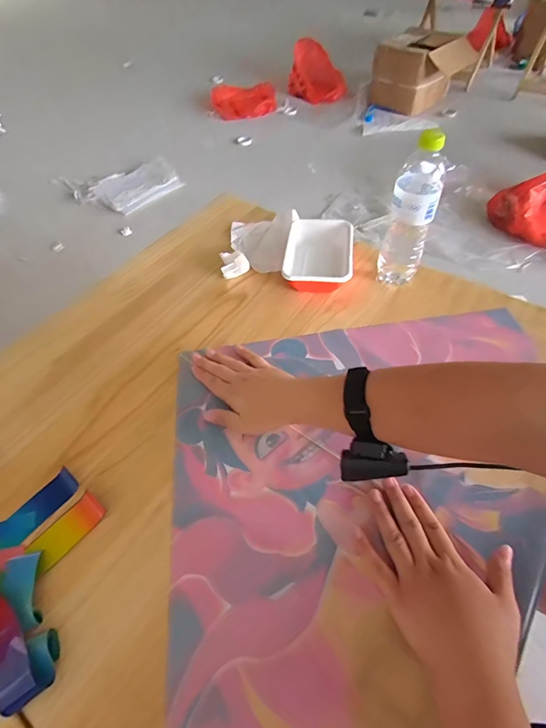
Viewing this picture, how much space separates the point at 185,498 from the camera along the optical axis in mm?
448

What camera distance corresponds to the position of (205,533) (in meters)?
0.425

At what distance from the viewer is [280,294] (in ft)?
2.182

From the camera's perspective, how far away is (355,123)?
2.380 metres

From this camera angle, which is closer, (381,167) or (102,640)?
(102,640)

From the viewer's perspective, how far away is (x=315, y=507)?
0.444 metres

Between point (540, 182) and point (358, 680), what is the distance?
6.236 ft

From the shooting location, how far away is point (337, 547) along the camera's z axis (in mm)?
414

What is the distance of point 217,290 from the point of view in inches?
27.29

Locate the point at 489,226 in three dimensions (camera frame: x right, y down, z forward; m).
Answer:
(0.959, -0.609, 1.643)

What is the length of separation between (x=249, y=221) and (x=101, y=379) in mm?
486

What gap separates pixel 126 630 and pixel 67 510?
15.1 cm

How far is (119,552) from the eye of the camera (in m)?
0.432

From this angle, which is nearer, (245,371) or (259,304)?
(245,371)

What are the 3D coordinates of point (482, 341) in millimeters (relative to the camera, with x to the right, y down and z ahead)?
(343, -37, 608)

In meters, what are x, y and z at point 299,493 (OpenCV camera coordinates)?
(0.033, 0.158, 0.453)

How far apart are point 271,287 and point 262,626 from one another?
1.647 ft

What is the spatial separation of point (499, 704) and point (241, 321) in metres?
0.536

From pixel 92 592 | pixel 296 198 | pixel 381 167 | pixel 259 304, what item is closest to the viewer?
pixel 92 592

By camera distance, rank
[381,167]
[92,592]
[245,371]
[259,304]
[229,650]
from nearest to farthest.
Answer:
[229,650] < [92,592] < [245,371] < [259,304] < [381,167]

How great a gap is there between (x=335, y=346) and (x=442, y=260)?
1.309 metres

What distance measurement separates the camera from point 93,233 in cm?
181.7

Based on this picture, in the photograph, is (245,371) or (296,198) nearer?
(245,371)
